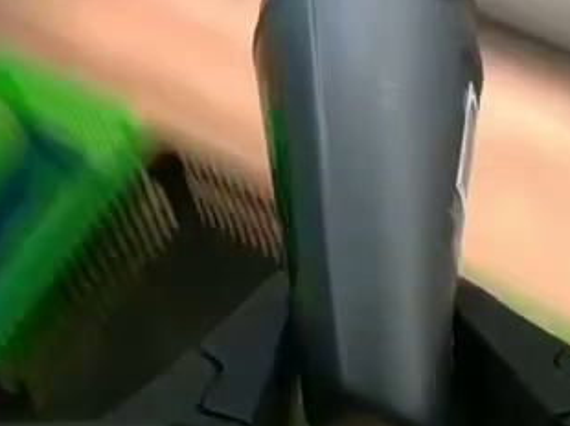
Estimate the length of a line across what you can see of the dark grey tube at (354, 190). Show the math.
Physical span ~ 2.7 cm
Edge pixels: (276, 199), (467, 179)
Span in pixels = sqrt((467 - 276)**2 + (199 - 179)**2) = 192 px
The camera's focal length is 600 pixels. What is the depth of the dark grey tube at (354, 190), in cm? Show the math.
Depth = focal length * physical span / span in pixels = 600 * 2.7 / 192 = 8.4 cm
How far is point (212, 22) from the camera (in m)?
0.40
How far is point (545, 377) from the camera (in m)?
0.07
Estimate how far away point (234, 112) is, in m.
0.36
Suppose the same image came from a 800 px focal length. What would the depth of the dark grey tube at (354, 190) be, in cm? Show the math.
Depth = focal length * physical span / span in pixels = 800 * 2.7 / 192 = 11.2 cm
